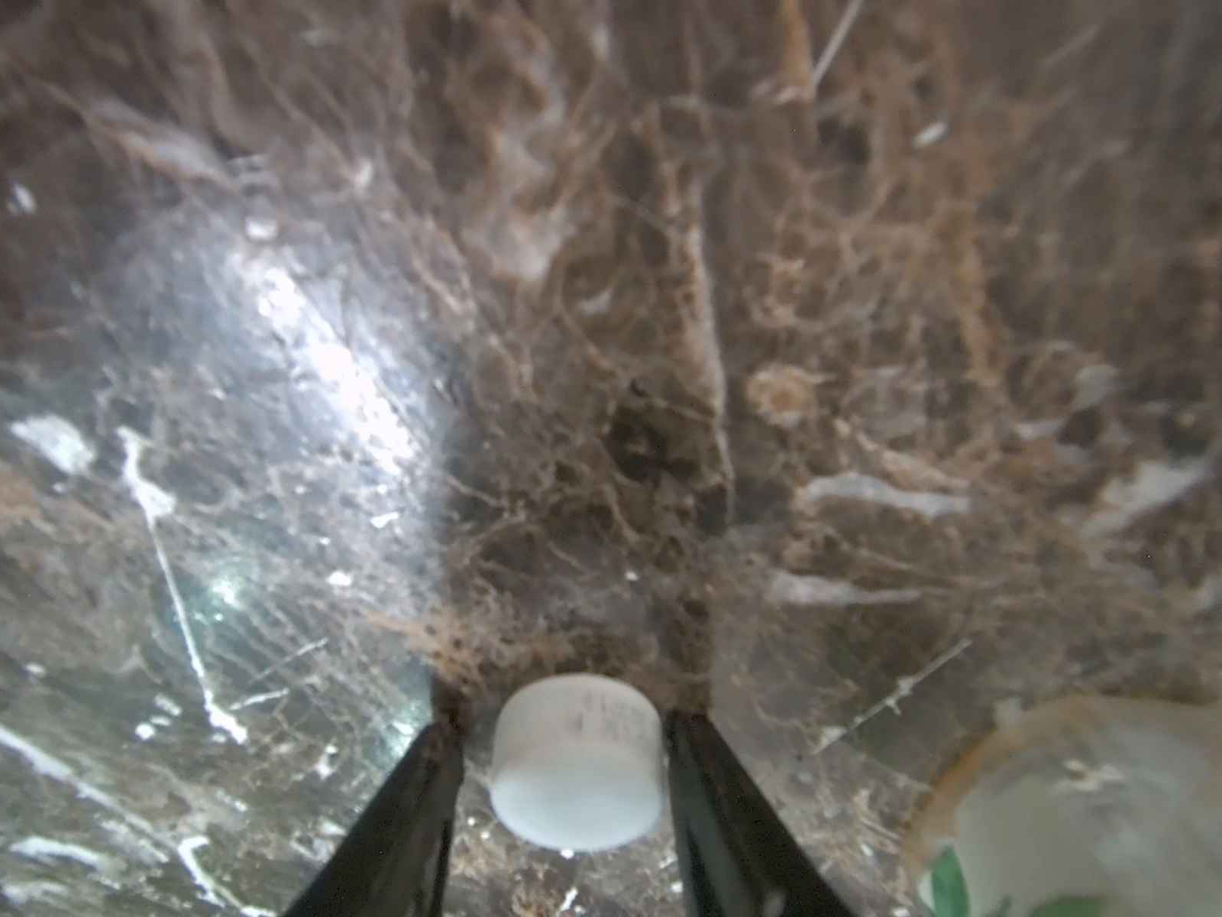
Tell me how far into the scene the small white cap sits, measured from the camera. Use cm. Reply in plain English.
That's 8.5 cm.
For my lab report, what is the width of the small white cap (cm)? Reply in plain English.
My estimate is 2.9 cm.
